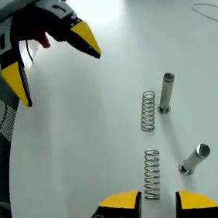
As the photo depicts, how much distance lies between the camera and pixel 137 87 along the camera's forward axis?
22.4cm

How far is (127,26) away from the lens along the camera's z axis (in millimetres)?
336

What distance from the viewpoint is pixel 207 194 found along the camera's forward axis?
0.418 ft

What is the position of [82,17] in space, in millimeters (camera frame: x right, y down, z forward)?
(-93, -255, 412)

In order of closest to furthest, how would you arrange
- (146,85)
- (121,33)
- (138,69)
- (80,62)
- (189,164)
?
(189,164) < (146,85) < (138,69) < (80,62) < (121,33)

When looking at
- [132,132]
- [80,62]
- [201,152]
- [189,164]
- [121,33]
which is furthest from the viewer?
[121,33]

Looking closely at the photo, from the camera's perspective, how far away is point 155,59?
253mm

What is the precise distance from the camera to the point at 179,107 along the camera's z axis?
193mm

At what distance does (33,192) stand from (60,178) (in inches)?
1.75

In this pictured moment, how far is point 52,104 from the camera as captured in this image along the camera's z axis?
23.5 cm

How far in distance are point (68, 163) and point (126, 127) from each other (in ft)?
0.266

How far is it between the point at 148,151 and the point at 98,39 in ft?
0.817

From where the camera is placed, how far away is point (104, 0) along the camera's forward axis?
48.8 centimetres

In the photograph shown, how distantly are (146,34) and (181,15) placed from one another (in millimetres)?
152

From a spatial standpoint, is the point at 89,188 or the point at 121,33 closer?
the point at 89,188

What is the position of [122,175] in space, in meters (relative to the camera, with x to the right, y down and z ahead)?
(0.011, 0.068, 0.160)

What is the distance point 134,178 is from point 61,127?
0.112m

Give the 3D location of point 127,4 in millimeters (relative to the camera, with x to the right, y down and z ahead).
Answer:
(32, -326, 435)

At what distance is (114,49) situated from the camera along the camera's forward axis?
0.287 meters

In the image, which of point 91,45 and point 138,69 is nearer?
point 91,45

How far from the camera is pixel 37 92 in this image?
258 millimetres

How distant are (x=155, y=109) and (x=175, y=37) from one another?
0.608 ft

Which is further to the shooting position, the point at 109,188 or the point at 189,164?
the point at 109,188
